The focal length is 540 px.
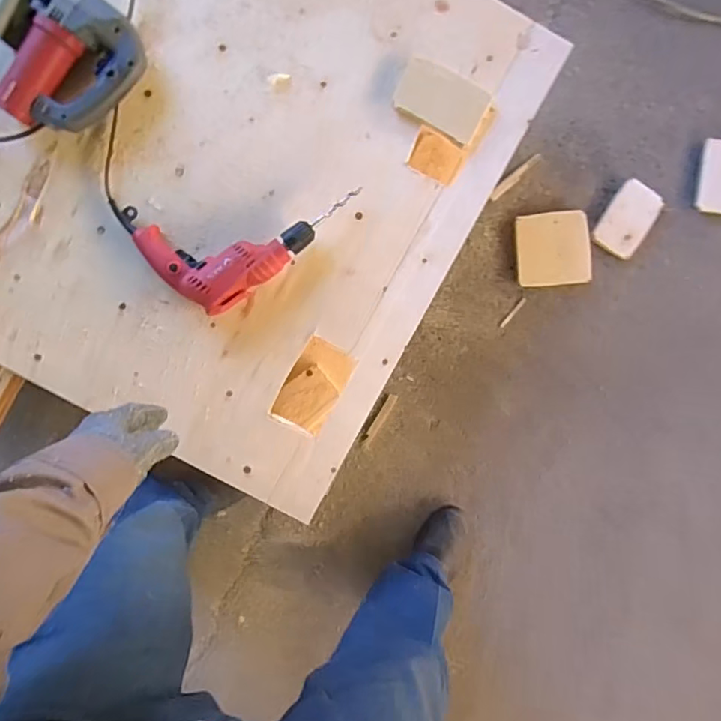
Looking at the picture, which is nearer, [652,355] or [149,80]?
[149,80]

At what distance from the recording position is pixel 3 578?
34.7cm

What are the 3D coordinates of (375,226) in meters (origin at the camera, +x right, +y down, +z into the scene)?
(0.025, -0.230, 0.931)

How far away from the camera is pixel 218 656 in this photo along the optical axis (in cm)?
117.5

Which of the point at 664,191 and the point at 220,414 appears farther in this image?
the point at 664,191

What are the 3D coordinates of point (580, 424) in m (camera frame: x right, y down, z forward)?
(0.490, 0.143, 1.205)

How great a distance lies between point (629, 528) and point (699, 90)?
973 millimetres

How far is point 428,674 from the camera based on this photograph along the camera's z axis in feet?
2.38

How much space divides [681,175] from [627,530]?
2.599 ft

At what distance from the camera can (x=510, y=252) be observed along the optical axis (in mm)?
1165

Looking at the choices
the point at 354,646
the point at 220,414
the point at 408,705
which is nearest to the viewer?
the point at 408,705

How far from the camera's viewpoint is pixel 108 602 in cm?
56.3

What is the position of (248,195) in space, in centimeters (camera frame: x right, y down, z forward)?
(-19.2, -28.3, 92.6)

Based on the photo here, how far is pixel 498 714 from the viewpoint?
1.24 metres

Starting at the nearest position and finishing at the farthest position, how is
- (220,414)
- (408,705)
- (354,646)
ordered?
(408,705)
(354,646)
(220,414)

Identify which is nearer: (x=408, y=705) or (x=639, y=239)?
(x=408, y=705)

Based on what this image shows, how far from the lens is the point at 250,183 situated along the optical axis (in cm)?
92.5

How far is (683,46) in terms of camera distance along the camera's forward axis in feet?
3.76

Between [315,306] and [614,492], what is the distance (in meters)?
0.82

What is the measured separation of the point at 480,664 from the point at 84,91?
1390 mm

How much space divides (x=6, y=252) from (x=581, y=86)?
1.18 meters

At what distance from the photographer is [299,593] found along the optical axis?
1181 millimetres

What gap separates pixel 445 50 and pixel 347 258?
386mm
